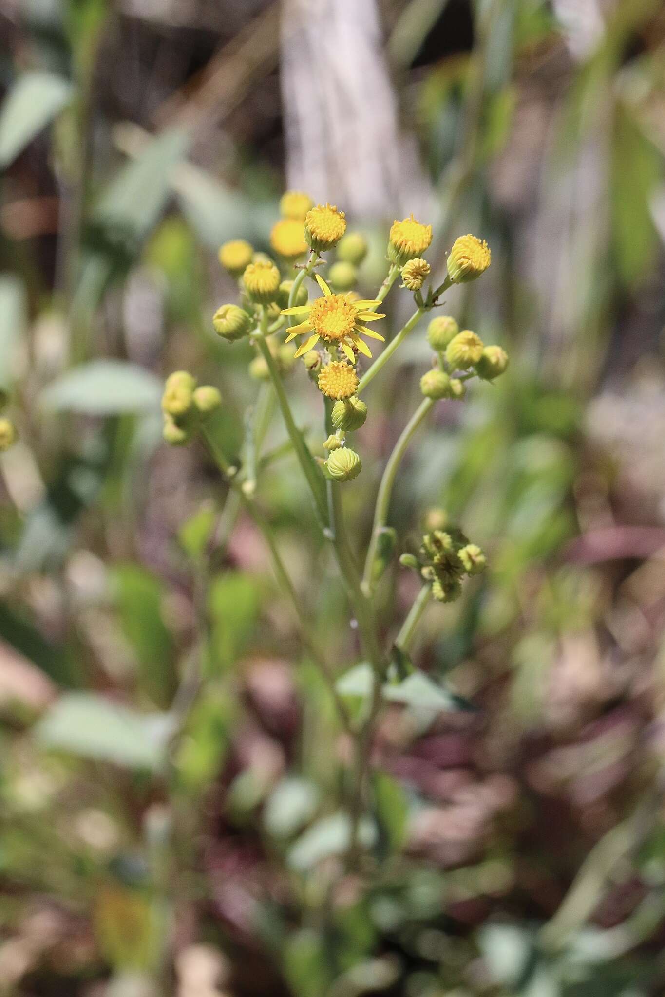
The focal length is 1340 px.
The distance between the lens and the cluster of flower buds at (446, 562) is ten inches.
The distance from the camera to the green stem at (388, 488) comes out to eleven inches.
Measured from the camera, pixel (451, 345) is ten inches away.
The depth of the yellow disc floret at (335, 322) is ten inches.
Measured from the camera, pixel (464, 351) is ten inches away.
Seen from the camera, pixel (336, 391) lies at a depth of nine inches.
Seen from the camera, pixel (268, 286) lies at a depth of ten inches.
